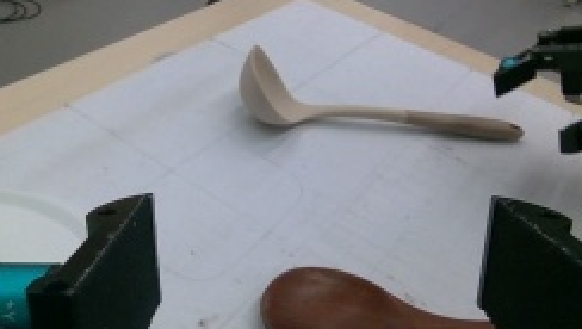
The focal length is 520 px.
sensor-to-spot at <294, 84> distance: 56.3 cm
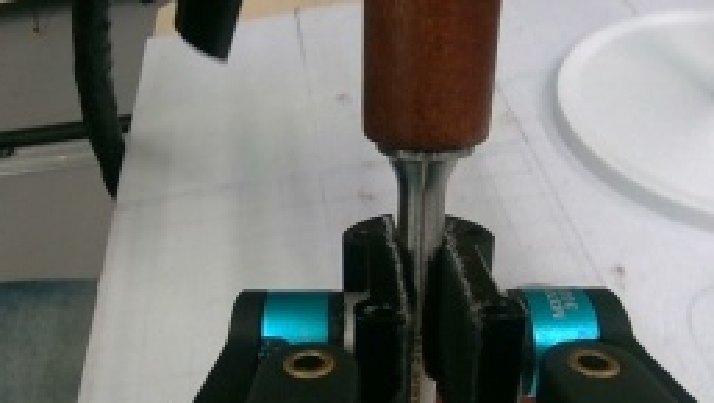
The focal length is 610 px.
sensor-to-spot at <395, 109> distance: 9.3 cm
